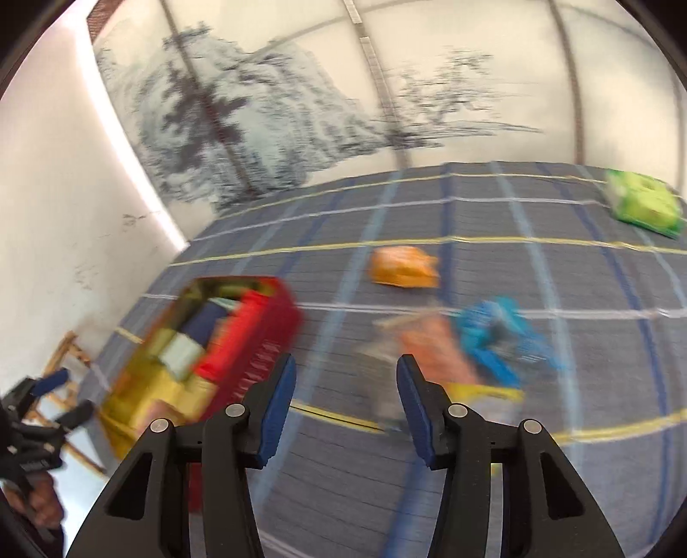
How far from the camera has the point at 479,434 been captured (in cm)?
6.3

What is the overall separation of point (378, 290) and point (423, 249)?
7.8cm

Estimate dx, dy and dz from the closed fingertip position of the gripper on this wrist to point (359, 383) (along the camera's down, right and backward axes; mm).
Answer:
(35, 10, -64)

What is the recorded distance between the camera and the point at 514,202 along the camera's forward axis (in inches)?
12.10

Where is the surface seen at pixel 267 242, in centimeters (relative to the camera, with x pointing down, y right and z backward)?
(-8.4, -13.6, -44.1)

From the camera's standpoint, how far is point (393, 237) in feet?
1.076

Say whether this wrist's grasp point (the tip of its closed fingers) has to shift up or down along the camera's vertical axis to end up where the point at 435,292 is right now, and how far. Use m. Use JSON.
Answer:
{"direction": "up", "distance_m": 0.034}

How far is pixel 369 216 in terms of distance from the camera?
1.295 feet

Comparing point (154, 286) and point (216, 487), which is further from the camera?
point (154, 286)

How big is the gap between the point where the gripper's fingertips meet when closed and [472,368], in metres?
0.086

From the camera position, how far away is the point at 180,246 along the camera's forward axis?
1072mm

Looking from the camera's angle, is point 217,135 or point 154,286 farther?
point 217,135

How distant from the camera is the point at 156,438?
0.053 metres

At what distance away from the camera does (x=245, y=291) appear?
28.6 centimetres

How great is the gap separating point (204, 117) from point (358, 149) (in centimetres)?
50.7

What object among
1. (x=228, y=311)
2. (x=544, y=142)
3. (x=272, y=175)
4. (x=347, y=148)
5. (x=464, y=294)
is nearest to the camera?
(x=464, y=294)

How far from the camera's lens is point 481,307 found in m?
0.179

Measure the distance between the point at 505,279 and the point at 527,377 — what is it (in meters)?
0.104

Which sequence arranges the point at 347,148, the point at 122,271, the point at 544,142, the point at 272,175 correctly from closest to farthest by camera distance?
the point at 544,142
the point at 347,148
the point at 272,175
the point at 122,271

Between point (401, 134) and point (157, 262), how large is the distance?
3.675ft

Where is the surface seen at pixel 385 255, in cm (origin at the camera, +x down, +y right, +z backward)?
(-3.3, 3.8, -24.5)

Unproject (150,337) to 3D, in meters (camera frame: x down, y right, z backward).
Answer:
(0.058, -0.242, -0.259)

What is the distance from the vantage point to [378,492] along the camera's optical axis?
127 mm

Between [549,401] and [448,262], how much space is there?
17.3cm

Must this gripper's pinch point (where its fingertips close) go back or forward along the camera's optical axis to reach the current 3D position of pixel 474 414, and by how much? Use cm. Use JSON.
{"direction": "back", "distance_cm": 5.6}

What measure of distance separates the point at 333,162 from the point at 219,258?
41.9cm

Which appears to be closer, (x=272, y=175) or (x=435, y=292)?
(x=435, y=292)
